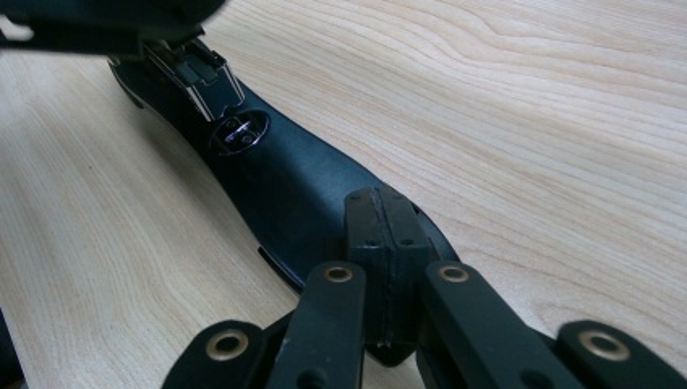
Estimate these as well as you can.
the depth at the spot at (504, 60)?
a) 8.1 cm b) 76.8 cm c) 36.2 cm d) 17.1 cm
d)

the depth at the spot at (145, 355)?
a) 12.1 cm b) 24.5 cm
a)

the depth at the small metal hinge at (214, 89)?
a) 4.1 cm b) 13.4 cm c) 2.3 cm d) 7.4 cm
b)

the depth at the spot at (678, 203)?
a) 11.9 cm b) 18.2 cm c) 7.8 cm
a)

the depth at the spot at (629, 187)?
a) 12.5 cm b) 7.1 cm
a)

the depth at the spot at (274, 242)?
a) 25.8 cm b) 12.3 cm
b)

